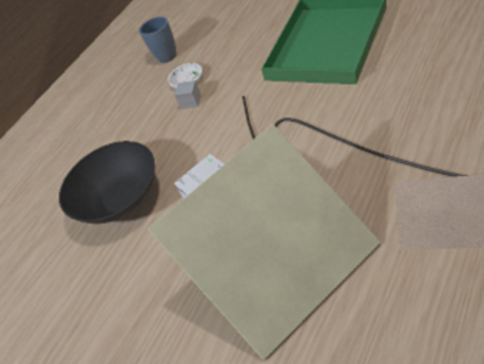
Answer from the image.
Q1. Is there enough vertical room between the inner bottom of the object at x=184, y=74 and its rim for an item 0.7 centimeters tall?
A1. yes

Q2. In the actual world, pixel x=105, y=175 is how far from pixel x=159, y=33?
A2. about 27.0 centimeters

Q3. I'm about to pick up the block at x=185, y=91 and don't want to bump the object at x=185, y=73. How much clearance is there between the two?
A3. about 1.3 centimeters

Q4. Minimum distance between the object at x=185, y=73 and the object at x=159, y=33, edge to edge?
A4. about 4.2 centimeters

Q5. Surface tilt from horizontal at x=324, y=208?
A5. about 37°

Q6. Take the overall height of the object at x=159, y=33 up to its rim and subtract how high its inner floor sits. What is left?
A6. about 5.6 centimeters

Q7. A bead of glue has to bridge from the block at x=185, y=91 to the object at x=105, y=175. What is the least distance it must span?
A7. about 11.1 centimeters

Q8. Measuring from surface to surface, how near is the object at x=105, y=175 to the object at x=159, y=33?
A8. about 22.3 centimeters

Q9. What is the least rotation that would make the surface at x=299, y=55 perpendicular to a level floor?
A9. about 90°

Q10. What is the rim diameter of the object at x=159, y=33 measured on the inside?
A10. about 4.5 centimeters

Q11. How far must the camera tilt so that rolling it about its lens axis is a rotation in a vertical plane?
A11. about 46°

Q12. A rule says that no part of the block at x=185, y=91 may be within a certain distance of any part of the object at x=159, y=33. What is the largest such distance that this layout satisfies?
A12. about 10.7 centimeters

